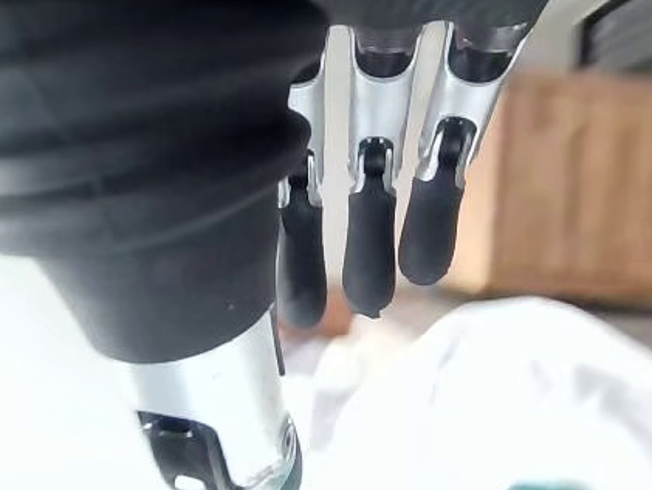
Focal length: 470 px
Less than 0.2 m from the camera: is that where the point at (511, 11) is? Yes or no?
yes
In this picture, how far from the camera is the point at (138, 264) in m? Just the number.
0.060
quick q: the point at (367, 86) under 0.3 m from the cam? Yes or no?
yes
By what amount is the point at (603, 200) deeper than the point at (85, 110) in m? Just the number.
0.786
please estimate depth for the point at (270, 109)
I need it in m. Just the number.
0.061
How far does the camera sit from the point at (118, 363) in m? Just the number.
0.072
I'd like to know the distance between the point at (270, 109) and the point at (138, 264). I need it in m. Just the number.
0.027
